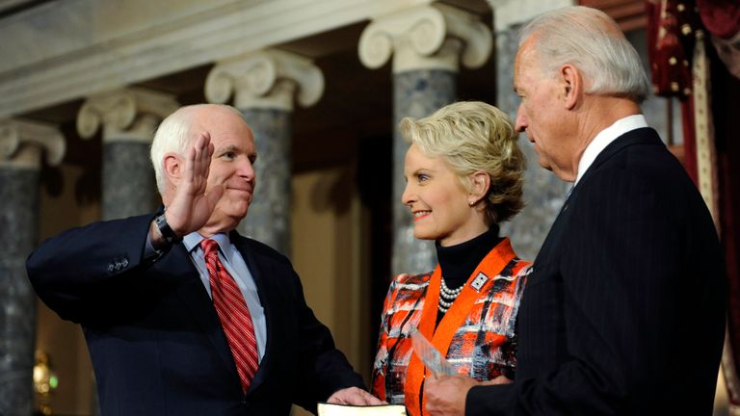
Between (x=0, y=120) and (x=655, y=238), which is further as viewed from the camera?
(x=0, y=120)

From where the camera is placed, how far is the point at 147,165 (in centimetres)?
1118

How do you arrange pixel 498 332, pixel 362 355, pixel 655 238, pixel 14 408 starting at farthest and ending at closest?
pixel 362 355 > pixel 14 408 > pixel 498 332 > pixel 655 238

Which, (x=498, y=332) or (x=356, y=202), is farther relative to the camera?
(x=356, y=202)

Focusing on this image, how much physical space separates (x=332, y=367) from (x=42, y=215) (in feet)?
41.5

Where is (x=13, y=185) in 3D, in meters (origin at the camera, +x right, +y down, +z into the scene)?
(-3.75, -0.24, 12.00)

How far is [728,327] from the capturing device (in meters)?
6.07

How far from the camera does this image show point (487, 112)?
3363 millimetres

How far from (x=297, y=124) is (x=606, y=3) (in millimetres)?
6536

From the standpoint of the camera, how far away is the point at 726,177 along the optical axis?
20.2ft

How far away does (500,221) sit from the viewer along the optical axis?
3.47m

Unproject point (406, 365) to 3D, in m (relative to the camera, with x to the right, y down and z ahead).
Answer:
(0.10, 0.45, 3.29)

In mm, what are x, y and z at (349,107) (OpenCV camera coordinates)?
(-236, -1149, 12984)

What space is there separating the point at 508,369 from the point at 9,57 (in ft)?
32.5

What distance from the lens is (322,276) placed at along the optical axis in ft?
45.7

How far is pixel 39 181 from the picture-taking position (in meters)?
12.2

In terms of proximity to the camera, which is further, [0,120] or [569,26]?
[0,120]

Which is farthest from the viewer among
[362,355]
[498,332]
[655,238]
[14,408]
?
[362,355]

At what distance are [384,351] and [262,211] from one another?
6.09 m

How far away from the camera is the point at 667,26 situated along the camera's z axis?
624 centimetres

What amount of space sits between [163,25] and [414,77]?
301 cm

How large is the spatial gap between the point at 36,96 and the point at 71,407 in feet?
17.4

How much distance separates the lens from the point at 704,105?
6.19 meters
